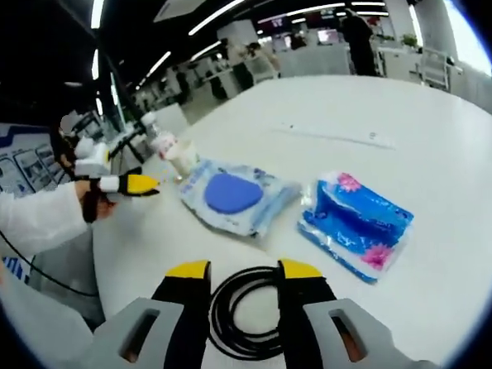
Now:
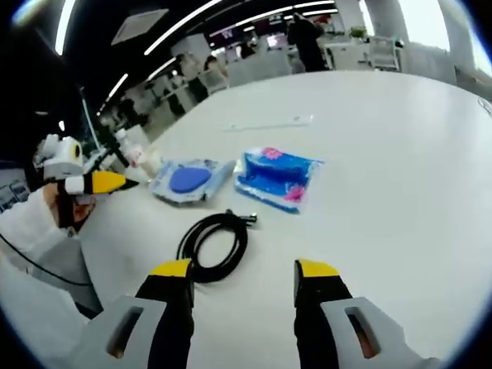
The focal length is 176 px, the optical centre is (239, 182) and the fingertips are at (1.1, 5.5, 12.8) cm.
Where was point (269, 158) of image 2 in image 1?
[345, 189]
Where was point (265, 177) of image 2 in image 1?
[339, 219]
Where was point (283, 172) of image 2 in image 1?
[368, 224]
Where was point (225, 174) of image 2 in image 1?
[284, 200]
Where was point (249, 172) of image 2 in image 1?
[320, 207]
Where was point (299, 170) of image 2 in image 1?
[392, 229]
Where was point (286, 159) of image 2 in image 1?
[373, 202]
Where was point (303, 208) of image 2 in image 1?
[384, 278]
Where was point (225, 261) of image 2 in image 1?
[272, 332]
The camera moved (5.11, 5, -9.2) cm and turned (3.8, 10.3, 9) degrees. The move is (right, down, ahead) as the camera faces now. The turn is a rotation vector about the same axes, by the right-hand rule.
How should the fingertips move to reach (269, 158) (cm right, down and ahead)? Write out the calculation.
In image 1: (345, 189)
Lens distortion: too large to triangulate
Depth: about 29.6 cm
Right of the camera = (x - centre x) * depth / focal length = (269 - 239) * 29.6 / 176 = 5.0 cm
Down from the camera = (y - centre y) * depth / focal length = (158 - 182) * 29.6 / 176 = -4.0 cm
Offset = (right, down, depth) - fingertips = (5.0, -4.0, 29.6) - (1.1, 5.5, 12.8) = (3.9, -9.5, 16.8) cm
Is that point where the fingertips would close? no
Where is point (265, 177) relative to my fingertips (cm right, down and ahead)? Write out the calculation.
In image 1: (339, 219)
Lens distortion: too large to triangulate
Depth: about 28.9 cm
Right of the camera = (x - centre x) * depth / focal length = (265 - 239) * 28.9 / 176 = 4.3 cm
Down from the camera = (y - centre y) * depth / focal length = (177 - 182) * 28.9 / 176 = -0.8 cm
Offset = (right, down, depth) - fingertips = (4.3, -0.8, 28.9) - (1.1, 5.5, 12.8) = (3.2, -6.3, 16.1) cm
Is that point where the fingertips would close? no
